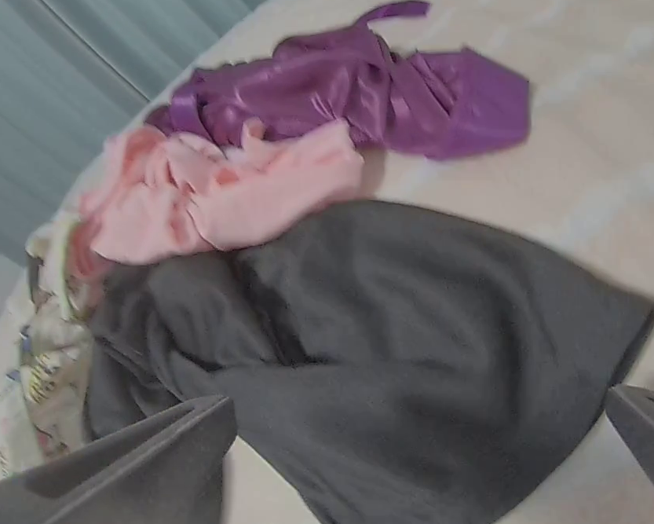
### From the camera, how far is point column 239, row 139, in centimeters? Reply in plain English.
From the viewpoint of this photo, point column 239, row 139 is 27.2 cm away.

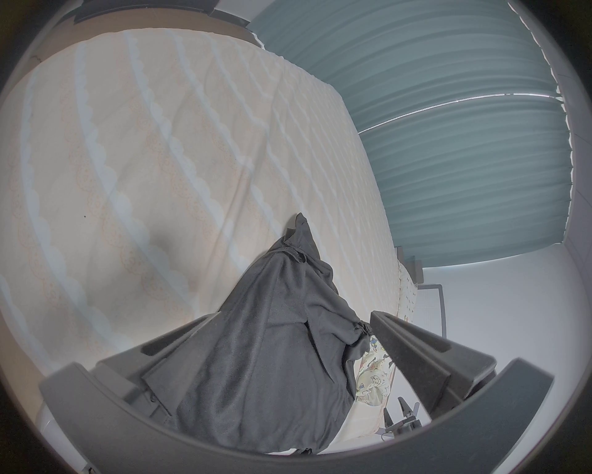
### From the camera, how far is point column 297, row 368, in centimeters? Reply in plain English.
From the viewpoint of this photo, point column 297, row 368 is 21.3 cm away.

